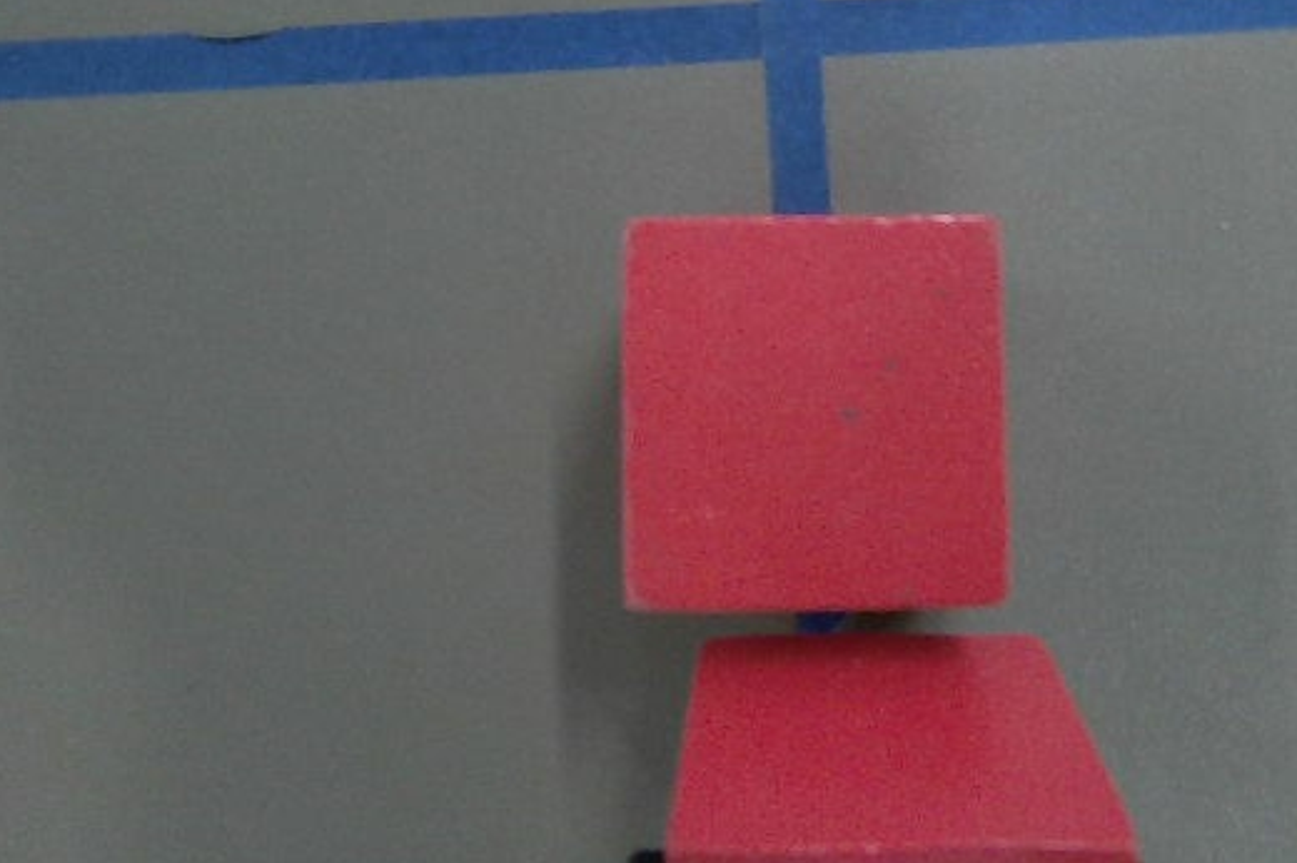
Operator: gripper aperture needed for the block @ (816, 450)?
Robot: 4.9 centimetres
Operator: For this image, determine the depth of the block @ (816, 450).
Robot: 14.9 centimetres
